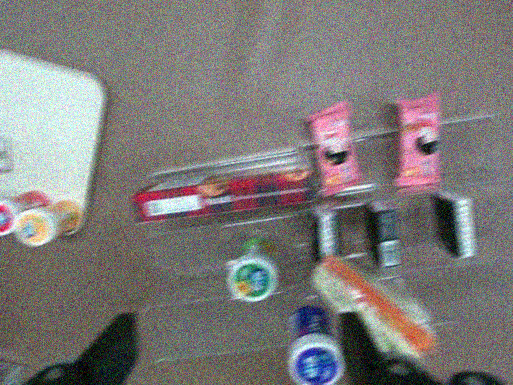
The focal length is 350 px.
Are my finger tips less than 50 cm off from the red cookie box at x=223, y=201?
yes
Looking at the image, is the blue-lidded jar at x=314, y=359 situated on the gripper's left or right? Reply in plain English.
Looks like right.
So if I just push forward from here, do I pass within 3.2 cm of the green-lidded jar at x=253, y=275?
no
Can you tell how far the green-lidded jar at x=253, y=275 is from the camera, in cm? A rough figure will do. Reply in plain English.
About 41 cm.
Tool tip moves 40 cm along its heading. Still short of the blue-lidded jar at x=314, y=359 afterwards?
no
